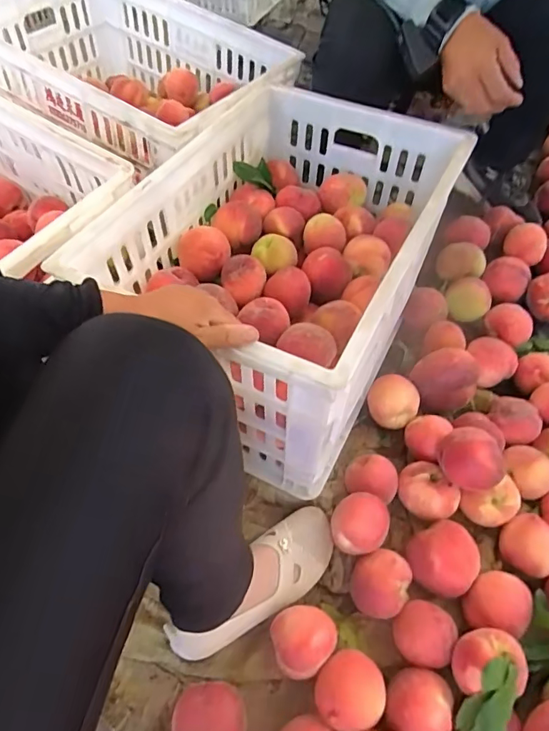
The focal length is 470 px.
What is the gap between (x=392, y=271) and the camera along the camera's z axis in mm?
499

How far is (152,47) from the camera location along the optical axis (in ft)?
3.19

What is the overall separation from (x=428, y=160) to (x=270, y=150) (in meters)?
0.26

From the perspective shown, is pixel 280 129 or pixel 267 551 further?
pixel 280 129

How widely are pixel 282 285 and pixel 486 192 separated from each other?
0.61m

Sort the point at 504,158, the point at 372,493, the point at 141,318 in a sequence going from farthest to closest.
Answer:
the point at 504,158 > the point at 372,493 > the point at 141,318

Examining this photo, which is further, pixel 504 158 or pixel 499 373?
pixel 504 158

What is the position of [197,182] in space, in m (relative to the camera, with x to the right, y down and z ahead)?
(-0.111, -0.264, 0.672)

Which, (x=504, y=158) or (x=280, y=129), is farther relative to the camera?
(x=504, y=158)

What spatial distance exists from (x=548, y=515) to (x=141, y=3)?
3.782 ft

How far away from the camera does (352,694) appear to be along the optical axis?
0.51 meters

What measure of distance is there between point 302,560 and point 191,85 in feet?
3.01

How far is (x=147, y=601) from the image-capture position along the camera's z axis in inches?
24.18

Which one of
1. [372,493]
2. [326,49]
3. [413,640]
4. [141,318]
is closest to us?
[141,318]

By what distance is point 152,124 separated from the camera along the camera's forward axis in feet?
2.26

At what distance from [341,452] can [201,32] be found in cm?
84.1

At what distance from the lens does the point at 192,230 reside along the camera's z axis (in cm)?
68.1

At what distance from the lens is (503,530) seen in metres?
0.62

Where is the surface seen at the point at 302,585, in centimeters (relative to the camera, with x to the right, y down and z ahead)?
(3.5, 27.7, 58.6)

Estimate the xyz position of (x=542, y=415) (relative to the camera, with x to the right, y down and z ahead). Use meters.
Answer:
(0.403, 0.076, 0.701)

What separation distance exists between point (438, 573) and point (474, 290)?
0.46 metres

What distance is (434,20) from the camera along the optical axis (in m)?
0.61

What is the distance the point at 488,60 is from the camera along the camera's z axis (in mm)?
602
